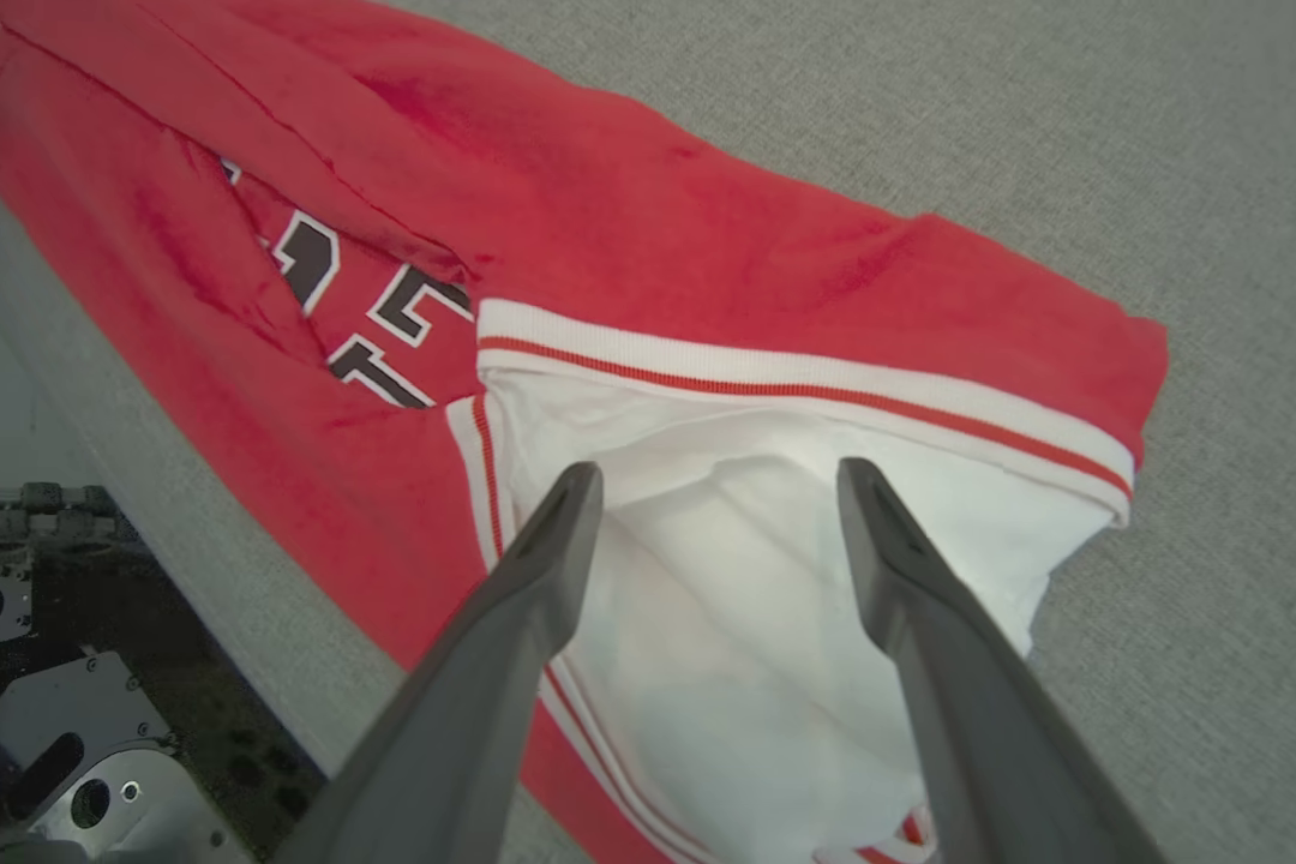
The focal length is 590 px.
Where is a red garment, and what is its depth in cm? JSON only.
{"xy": [480, 172], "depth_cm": 16.8}
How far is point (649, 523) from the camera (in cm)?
12.9
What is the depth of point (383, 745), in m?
0.058
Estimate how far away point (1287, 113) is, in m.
0.194
